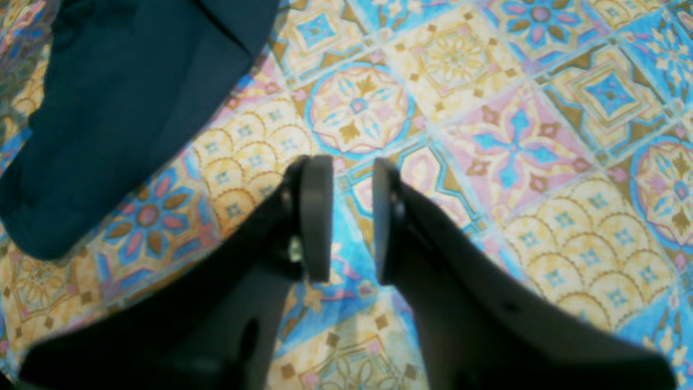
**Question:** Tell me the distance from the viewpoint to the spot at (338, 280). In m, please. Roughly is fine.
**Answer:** 0.20 meters

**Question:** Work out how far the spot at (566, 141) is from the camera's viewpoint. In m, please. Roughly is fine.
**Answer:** 0.22 meters

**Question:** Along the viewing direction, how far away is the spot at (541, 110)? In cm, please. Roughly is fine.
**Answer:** 23 centimeters

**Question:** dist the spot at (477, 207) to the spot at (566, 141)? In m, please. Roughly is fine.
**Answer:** 0.09 meters

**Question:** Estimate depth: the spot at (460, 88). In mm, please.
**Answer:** 236 millimeters

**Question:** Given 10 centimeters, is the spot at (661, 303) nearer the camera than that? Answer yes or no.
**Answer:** No

